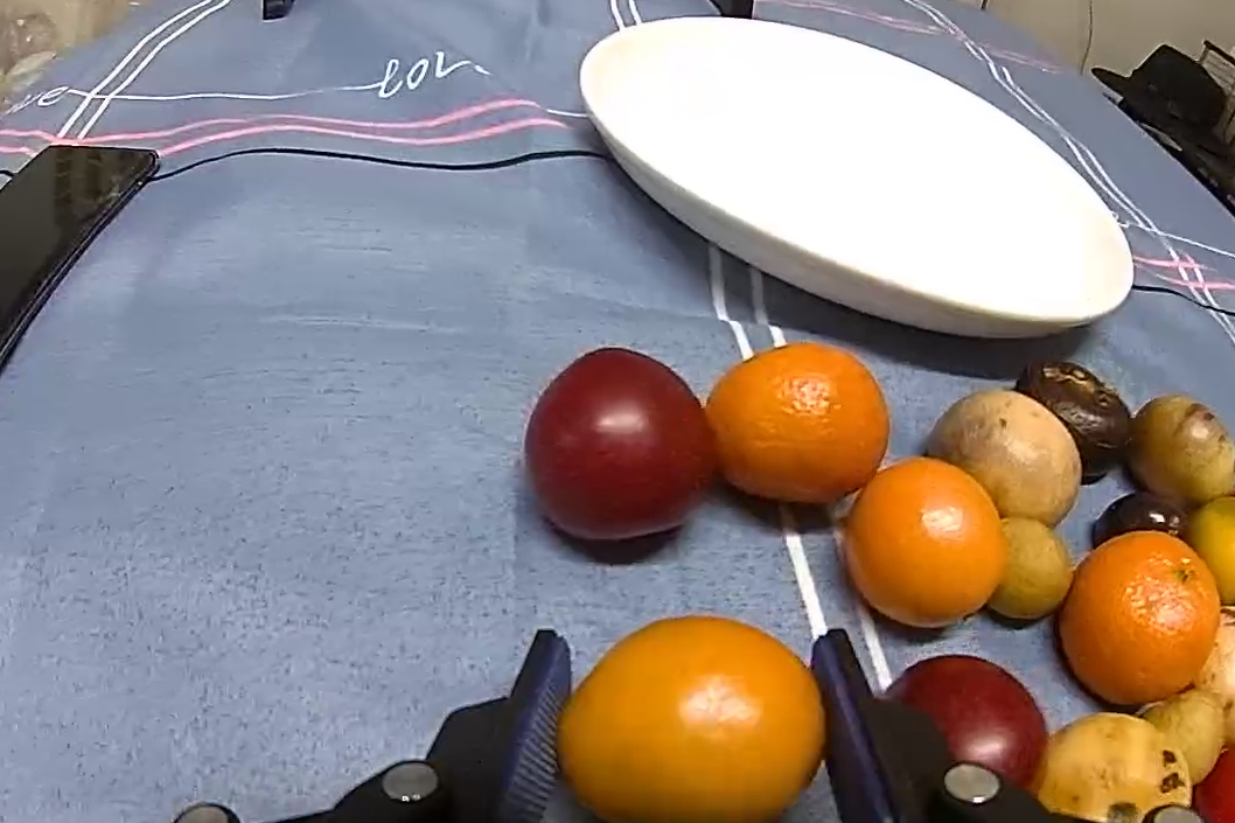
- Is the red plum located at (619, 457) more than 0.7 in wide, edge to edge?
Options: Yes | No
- Yes
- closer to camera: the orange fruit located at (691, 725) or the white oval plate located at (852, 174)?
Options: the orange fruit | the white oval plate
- the orange fruit
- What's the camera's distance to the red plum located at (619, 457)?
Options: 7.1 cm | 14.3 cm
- 14.3 cm
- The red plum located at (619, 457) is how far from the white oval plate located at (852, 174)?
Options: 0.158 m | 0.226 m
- 0.226 m
